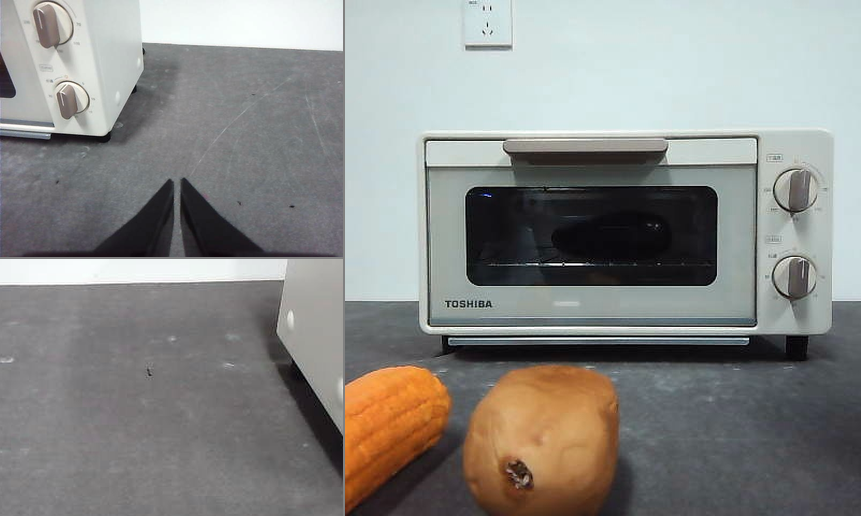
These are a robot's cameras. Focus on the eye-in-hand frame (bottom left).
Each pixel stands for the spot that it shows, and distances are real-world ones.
How long would a straight line from the point at <218, 406> to the point at <274, 446> be?

I'd say 67mm.

How far away from the viewer does the point at <274, 446> sit?

Roughly 379mm.

please estimate depth for the point at <251, 304>

Somewhere near 653mm.

Quick one: depth of the point at <254, 394>?

About 449mm.

Of the point at <218, 406> and the point at <317, 471>, is the latter farther from the camera?

No

